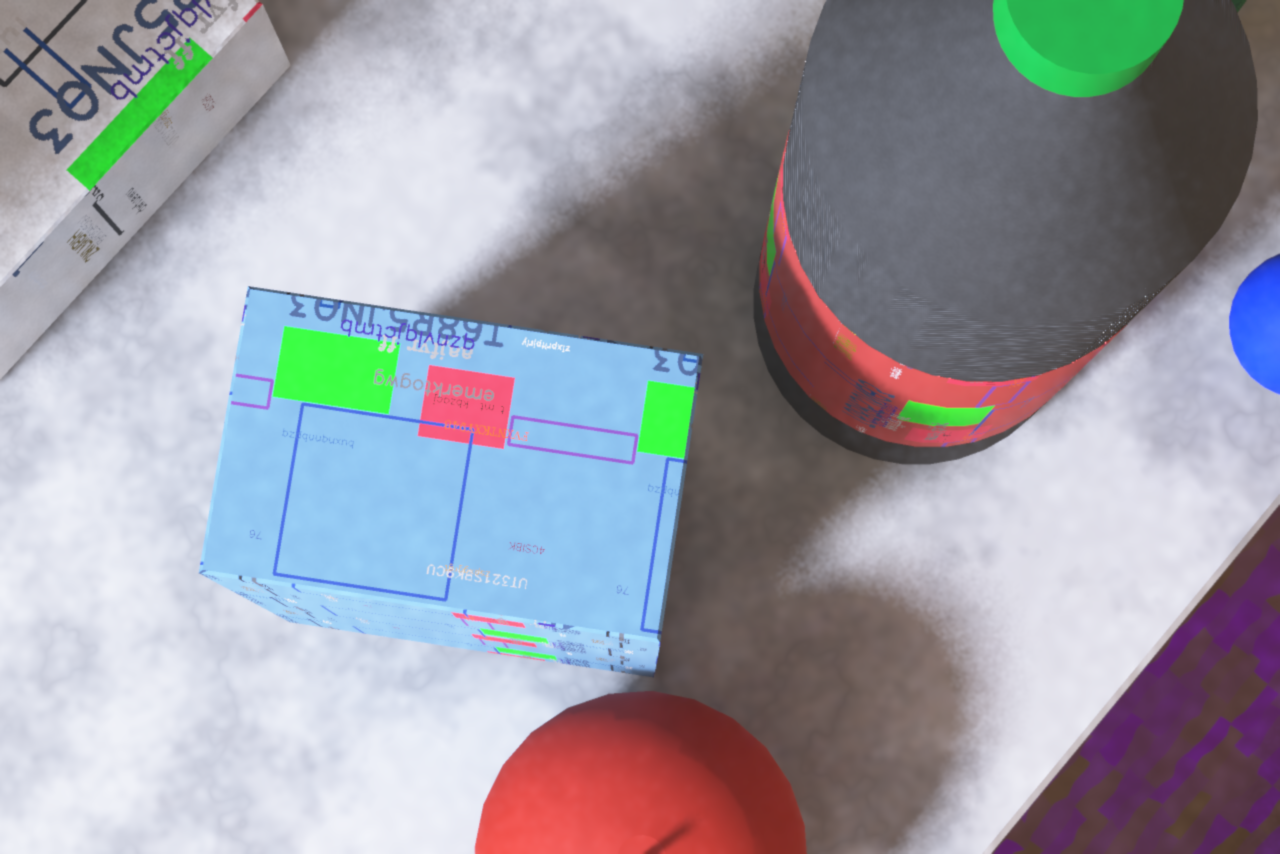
(1) What's the distance from my viewpoint to the box at (452,480), in cm? Round it. Write numbers in words.
Solution: Sixty-two centimetres.
(2) What's the distance between the spot at (558,782) and the spot at (353,390), in cm? Round it. Write numbers in words.
Solution: Fourteen centimetres.
(3) I need to know which is nearer the camera, the spot at (347,607) or the spot at (1277,699).
Solution: The spot at (347,607).
(4) How far does the spot at (822,295) lie from the point of view of this shot, in cm? Round it. Write numbers in words.
Solution: Sixty-three centimetres.
(5) Depth estimate for the spot at (805,46), please. [cm] Round it. Write numbers in words.
Solution: Eighty centimetres.
